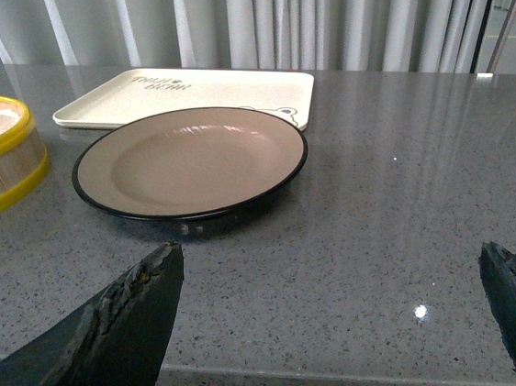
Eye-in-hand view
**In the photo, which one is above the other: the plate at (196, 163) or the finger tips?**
The plate at (196, 163).

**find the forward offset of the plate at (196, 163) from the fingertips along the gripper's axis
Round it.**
About 27 cm.

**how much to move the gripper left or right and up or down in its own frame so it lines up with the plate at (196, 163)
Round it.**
Left: 11 cm, then down: 12 cm.

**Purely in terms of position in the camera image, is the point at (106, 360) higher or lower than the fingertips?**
Lower.

